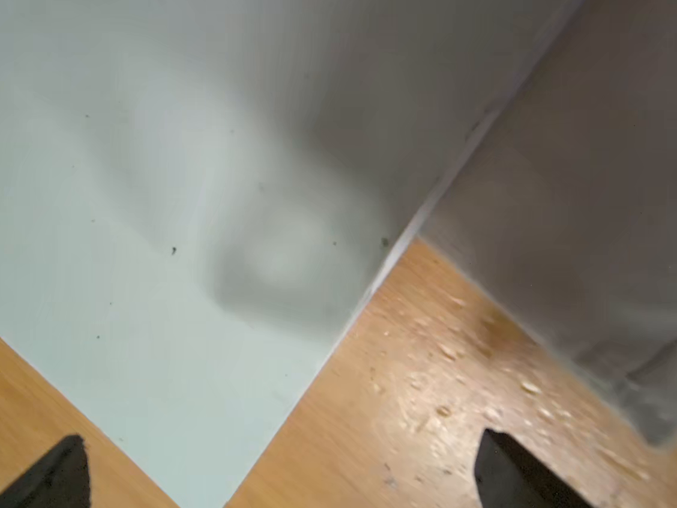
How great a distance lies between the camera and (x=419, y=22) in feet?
0.287

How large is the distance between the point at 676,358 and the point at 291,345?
9.0 cm

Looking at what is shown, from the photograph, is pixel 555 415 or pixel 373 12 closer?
pixel 373 12

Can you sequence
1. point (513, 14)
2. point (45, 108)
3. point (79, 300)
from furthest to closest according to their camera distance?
point (79, 300) > point (45, 108) > point (513, 14)

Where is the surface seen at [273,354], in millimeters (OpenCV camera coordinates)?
(-21, 30, 129)

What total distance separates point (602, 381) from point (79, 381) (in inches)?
6.99

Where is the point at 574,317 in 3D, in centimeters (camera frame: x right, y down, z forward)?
(5.3, 1.3, 10.4)

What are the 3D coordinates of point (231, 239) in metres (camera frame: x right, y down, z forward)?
(-0.032, -0.004, 0.116)

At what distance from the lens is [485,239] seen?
0.335 ft

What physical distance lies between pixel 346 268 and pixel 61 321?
0.120 metres

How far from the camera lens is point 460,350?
0.379 ft

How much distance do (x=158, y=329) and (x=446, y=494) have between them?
0.341 feet

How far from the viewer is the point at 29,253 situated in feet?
0.459

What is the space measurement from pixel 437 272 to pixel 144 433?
130mm

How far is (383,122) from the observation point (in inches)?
3.80

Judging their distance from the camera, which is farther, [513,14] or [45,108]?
[45,108]

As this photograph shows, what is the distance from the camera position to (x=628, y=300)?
100 mm

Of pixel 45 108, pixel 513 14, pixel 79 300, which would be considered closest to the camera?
pixel 513 14

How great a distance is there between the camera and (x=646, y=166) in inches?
3.54

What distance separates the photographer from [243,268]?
0.393ft

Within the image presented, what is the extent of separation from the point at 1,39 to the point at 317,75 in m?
0.108

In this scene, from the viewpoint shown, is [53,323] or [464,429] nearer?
[464,429]

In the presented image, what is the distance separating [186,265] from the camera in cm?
12.4
